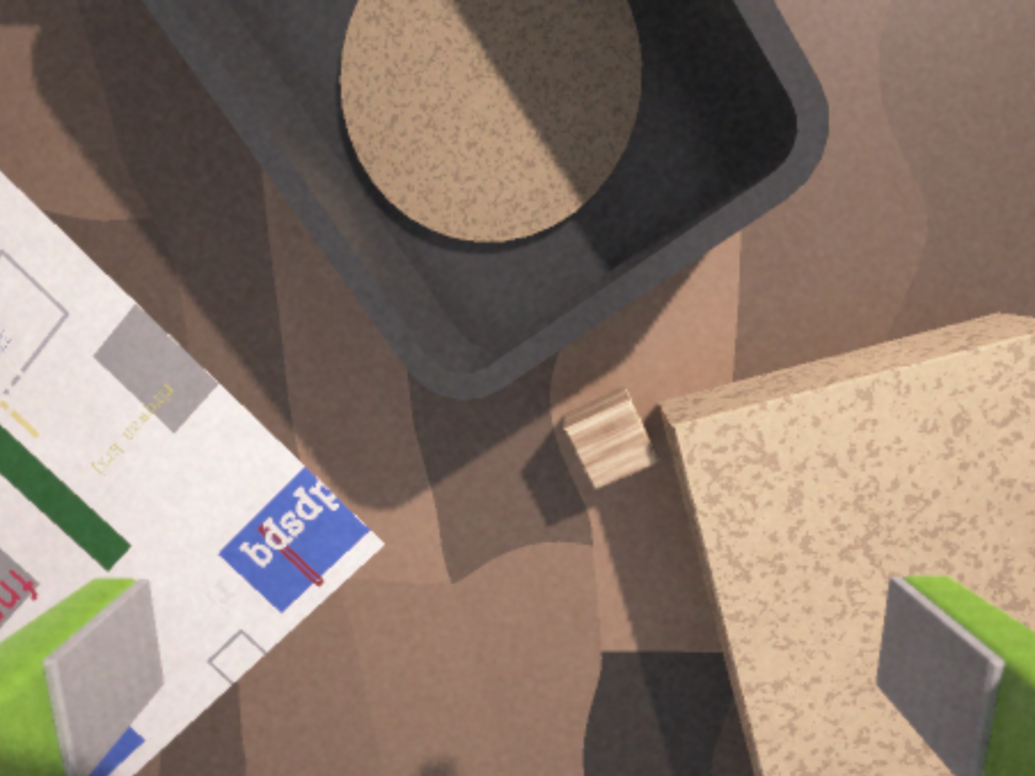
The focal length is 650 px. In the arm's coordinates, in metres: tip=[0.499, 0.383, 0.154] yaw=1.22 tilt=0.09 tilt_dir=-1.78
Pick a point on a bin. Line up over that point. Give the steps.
Bin: at (484, 294)
Spot straight below the gripper: (549, 411)
Gap right in the picture: about -0.021 m
Gap up in the picture: about 0.039 m
Picture right, in the arm's axes = (cos(yaw), sin(yaw)) = (cos(1.22), sin(1.22)) = (0.344, 0.939)
Picture up, in the arm's axes = (-sin(yaw), cos(yaw)) = (-0.939, 0.344)
Move = gap right * picture right + gap up * picture up = -0.021 * (0.344, 0.939) + 0.039 * (-0.939, 0.344) = (-0.044, -0.006) m
Goal = tip + move = (0.499, 0.383) + (-0.044, -0.006) = (0.455, 0.377) m
Distance to move = sqrt((-0.044)^2 + (-0.006)^2) = 0.044 m
Lined up to begin with (within 0.02 m)? 0.044 >= 0.02, so no
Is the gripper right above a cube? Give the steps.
Cube: at (610, 438)
Spot straight below the gripper: (549, 411)
Gap right in the picture: about 0.019 m
Gap up in the picture: about -0.003 m
Picture right, in the arm's axes = (cos(yaw), sin(yaw)) = (cos(1.22), sin(1.22)) = (0.344, 0.939)
Picture up, in the arm's axes = (-sin(yaw), cos(yaw)) = (-0.939, 0.344)
Move = gap right * picture right + gap up * picture up = 0.019 * (0.344, 0.939) + (-0.003) * (-0.939, 0.344) = (0.009, 0.017) m
Goal = tip + move = (0.499, 0.383) + (0.009, 0.017) = (0.508, 0.400) m
Distance to move = sqrt(0.009^2 + 0.017^2) = 0.019 m
Lined up (within 0.02 m)? 0.019 < 0.02, so yes
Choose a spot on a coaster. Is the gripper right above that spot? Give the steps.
Coaster: at (491, 108)
Spot straight below the gripper: (549, 411)
Gap right in the picture: about -0.017 m
Gap up in the picture: about 0.093 m
Picture right, in the arm's axes = (cos(yaw), sin(yaw)) = (cos(1.22), sin(1.22)) = (0.344, 0.939)
Picture up, in the arm's axes = (-sin(yaw), cos(yaw)) = (-0.939, 0.344)
Move = gap right * picture right + gap up * picture up = -0.017 * (0.344, 0.939) + 0.093 * (-0.939, 0.344) = (-0.093, 0.016) m
Goal = tip + move = (0.499, 0.383) + (-0.093, 0.016) = (0.406, 0.399) m
Distance to move = sqrt((-0.093)^2 + 0.016^2) = 0.094 m
Lined up (within 0.02 m)? 0.094 >= 0.02, so no
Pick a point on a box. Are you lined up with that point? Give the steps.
Box: at (866, 509)
Spot straight below the gripper: (549, 411)
Gap right in the picture: about 0.090 m
Gap up in the picture: about -0.019 m
Picture right, in the arm's axes = (cos(yaw), sin(yaw)) = (cos(1.22), sin(1.22)) = (0.344, 0.939)
Picture up, in the arm's axes = (-sin(yaw), cos(yaw)) = (-0.939, 0.344)
Move = gap right * picture right + gap up * picture up = 0.090 * (0.344, 0.939) + (-0.019) * (-0.939, 0.344) = (0.049, 0.078) m
Goal = tip + move = (0.499, 0.383) + (0.049, 0.078) = (0.548, 0.461) m
Distance to move = sqrt(0.049^2 + 0.078^2) = 0.092 m
Lined up (within 0.02 m)? 0.092 >= 0.02, so no
